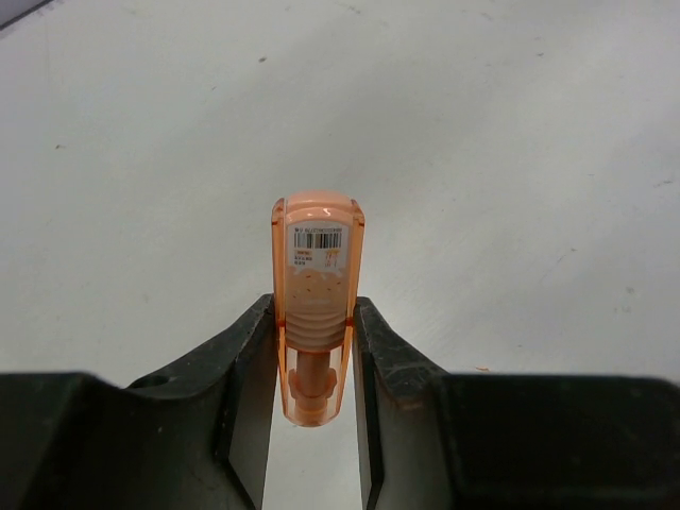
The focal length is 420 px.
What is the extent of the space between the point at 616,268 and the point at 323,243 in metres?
0.297

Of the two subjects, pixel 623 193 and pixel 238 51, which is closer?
pixel 623 193

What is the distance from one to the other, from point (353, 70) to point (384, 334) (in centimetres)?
35.4

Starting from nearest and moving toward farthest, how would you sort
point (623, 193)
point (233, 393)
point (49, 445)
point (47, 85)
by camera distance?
point (49, 445) < point (233, 393) < point (623, 193) < point (47, 85)

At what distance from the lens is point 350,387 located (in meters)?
0.294

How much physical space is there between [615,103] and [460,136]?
146 millimetres

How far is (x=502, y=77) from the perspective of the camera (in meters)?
0.387

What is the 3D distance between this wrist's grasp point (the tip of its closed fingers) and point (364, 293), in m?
0.171

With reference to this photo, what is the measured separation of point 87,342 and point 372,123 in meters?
0.295

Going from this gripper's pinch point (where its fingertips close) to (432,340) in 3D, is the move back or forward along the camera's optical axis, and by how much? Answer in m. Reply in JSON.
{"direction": "forward", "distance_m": 0.154}

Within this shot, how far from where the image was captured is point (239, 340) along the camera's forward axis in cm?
10.1

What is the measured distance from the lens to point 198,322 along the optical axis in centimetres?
31.6

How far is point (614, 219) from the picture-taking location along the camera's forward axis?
330 millimetres

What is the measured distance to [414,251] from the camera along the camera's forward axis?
329mm

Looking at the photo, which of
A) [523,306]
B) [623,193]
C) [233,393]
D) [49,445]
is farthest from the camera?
[623,193]

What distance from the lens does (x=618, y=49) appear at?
39.2cm

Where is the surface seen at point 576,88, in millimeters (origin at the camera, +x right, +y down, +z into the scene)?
(224, -156, 379)

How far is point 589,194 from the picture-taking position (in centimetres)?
33.9

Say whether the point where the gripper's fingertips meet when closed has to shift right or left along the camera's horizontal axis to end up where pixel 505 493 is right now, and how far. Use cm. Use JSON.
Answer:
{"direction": "right", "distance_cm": 1.7}

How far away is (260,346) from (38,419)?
7.4 cm

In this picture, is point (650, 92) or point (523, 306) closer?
point (523, 306)

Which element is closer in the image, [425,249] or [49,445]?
[49,445]

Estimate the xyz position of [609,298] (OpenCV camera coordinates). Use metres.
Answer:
(0.207, 0.029, 0.308)

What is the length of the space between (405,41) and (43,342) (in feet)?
1.360

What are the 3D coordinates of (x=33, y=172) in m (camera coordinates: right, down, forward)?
(-0.270, -0.078, 0.373)

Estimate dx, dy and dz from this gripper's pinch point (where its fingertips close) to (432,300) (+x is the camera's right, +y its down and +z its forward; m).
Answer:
(0.081, 0.014, 0.164)

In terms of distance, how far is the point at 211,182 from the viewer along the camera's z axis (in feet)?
1.182
